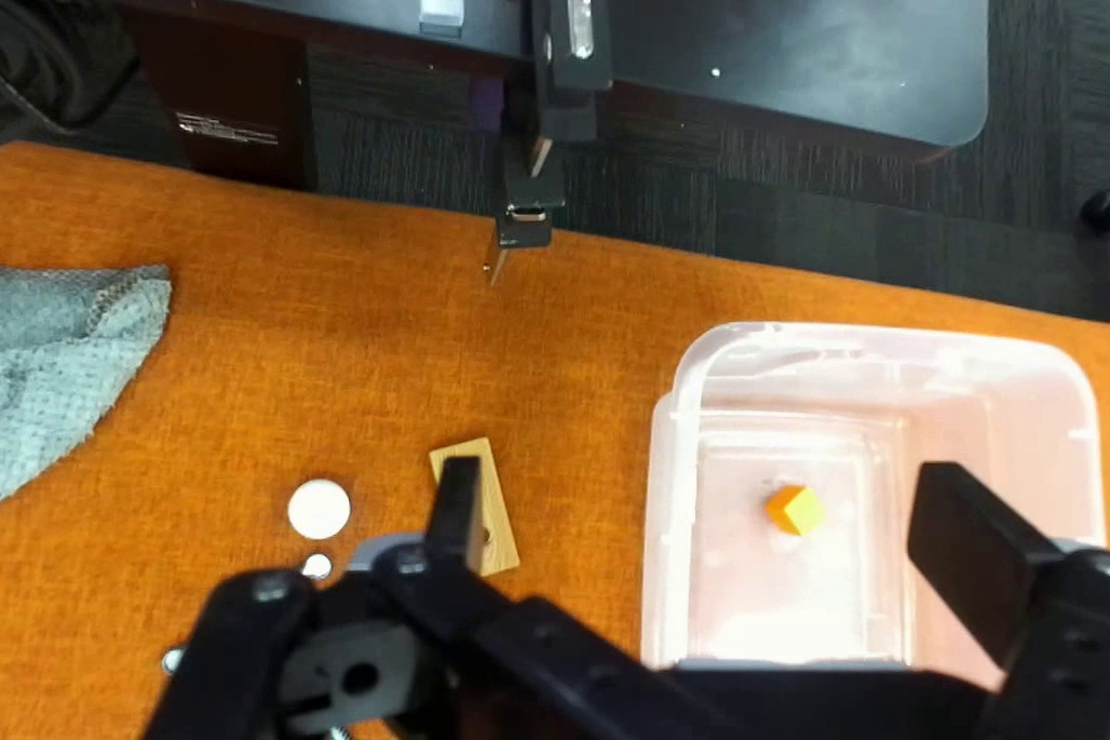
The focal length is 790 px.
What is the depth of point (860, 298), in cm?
63.4
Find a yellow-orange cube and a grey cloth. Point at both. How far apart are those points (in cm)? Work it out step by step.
Yellow-orange cube: pixel (795, 509), depth ≈ 54.1 cm
Grey cloth: pixel (2, 389), depth ≈ 45.3 cm
Gap across the image ≈ 48.6 cm
Depth gap = 54.1 − 45.3 = 8.8 cm
Total distance = √(gap across the image² + depth gap²) = √(48.6² + 8.8²) = 49.4 cm
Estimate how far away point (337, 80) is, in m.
1.066
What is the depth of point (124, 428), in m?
0.483
